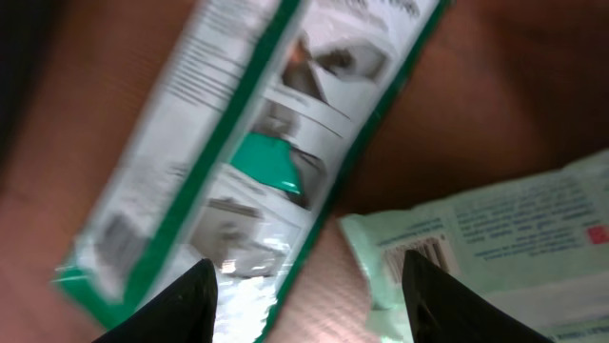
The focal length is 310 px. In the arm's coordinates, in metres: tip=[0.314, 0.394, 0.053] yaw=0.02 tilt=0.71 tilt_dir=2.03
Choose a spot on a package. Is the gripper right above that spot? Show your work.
Package: pixel (515, 234)
Going straight down, the gripper lands at: (344, 265)
Offset right in the picture ≈ 0.067 m
Offset up in the picture ≈ 0.015 m
Picture right, in the arm's axes = (cos(yaw), sin(yaw)) = (cos(0.02), sin(0.02)) = (1.000, 0.020)
Picture up, in the arm's axes = (-sin(yaw), cos(yaw)) = (-0.020, 1.000)
Move = offset right × picture right + offset up × picture up = 0.067 × (1.000, 0.020) + 0.015 × (-0.020, 1.000) = (0.067, 0.016) m
Target = tip + move = (0.314, 0.394) + (0.067, 0.016) = (0.381, 0.410) m
Length of the move = √(0.067² + 0.016²) = 0.069 m
Lined up (within 0.02 m)? 0.069 ≥ 0.02, so no
